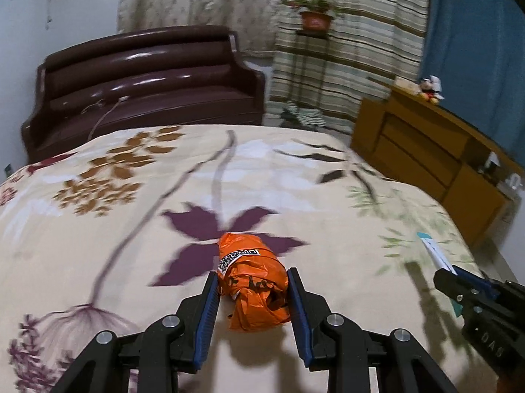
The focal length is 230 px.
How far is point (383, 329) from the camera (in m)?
0.142
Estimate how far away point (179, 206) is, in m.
0.223
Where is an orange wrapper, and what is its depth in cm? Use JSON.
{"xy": [252, 276], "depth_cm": 10.0}
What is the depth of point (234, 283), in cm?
9.9
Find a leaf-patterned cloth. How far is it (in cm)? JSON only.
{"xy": [96, 237], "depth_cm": 18.2}
